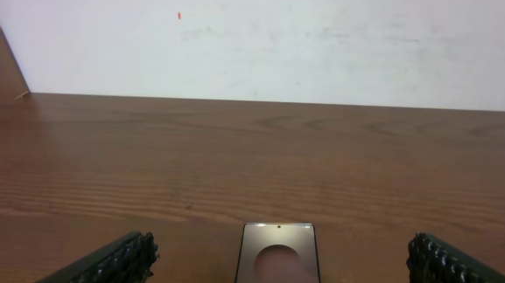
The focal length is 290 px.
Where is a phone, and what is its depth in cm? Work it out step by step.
Location: (277, 277)
Edge pixels: (238, 263), (318, 263)
Size in the image = 318 - 238 = 80 px
True size ≈ 7.8 cm
Distance = focal length × true size / size in the image = 290 × 7.8 / 80 = 28.3 cm
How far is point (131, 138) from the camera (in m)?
0.469
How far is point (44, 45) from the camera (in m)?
0.560
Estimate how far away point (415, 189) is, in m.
0.379
